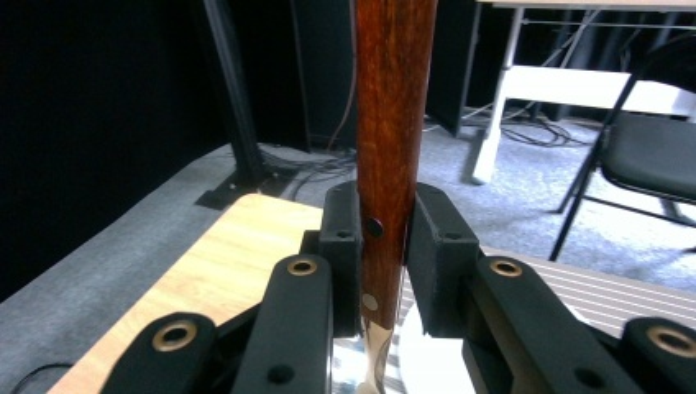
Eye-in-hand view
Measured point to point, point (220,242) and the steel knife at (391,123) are 47.7 centimetres apart.
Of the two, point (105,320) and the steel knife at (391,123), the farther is point (105,320).
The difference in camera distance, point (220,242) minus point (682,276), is -60.8 centimetres.
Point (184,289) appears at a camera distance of 44.4 centimetres.
